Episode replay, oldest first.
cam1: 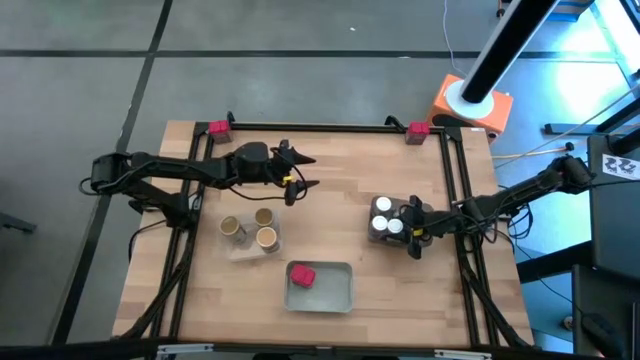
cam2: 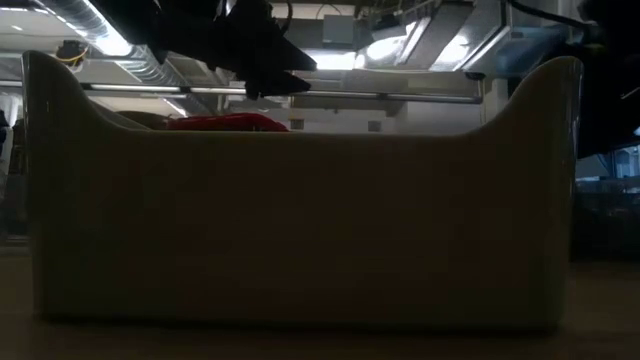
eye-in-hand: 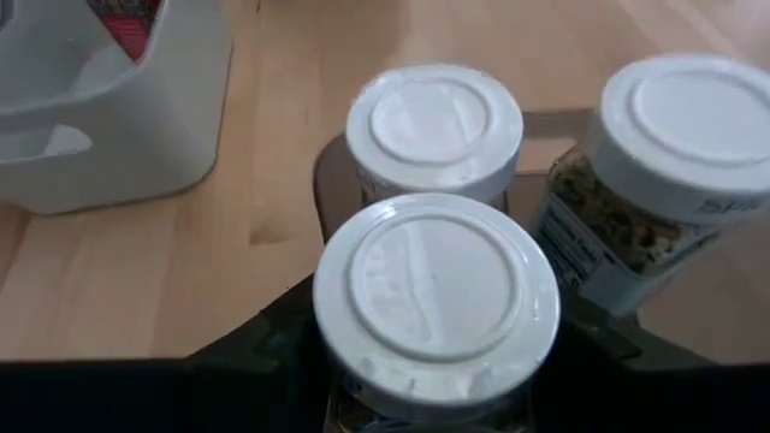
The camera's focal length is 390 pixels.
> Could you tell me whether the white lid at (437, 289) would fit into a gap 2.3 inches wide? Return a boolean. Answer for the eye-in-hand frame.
True
